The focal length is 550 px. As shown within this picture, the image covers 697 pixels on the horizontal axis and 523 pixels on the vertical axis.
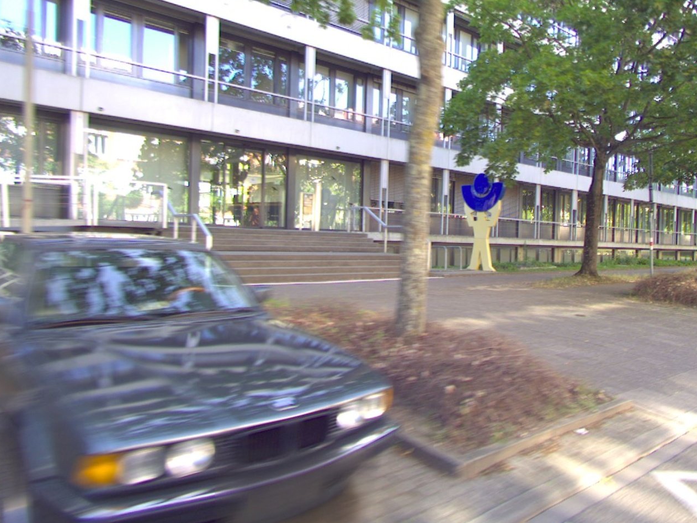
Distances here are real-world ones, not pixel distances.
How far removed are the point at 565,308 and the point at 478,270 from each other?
823cm

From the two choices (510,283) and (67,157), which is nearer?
(510,283)

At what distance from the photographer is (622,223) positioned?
37624 mm

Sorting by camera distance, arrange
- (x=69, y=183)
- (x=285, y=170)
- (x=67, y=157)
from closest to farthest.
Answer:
(x=69, y=183) < (x=67, y=157) < (x=285, y=170)

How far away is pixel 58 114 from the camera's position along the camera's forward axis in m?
16.1

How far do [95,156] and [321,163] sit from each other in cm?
840

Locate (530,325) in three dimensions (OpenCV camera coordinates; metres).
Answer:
(2.90, 0.97, 8.61)

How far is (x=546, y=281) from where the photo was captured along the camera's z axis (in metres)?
15.8

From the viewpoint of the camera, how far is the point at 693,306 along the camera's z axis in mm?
11486

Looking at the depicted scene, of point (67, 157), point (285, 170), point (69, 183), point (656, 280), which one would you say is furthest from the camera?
point (285, 170)

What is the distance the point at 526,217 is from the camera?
28279mm

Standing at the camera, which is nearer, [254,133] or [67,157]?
[67,157]

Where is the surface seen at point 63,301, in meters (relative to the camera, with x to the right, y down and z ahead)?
(-2.12, 0.28, 4.21)

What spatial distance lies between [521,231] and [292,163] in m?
15.1

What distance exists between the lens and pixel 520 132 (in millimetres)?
11485

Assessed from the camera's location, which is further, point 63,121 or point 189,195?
point 189,195

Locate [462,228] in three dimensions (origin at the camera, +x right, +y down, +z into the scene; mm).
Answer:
(5691, -1580, 26980)

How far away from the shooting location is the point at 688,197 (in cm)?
4146

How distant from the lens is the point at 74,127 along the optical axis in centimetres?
1525

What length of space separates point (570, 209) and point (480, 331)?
28938 millimetres

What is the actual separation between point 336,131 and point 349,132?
0.57m

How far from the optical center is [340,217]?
75.0 feet

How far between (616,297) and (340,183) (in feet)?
42.0
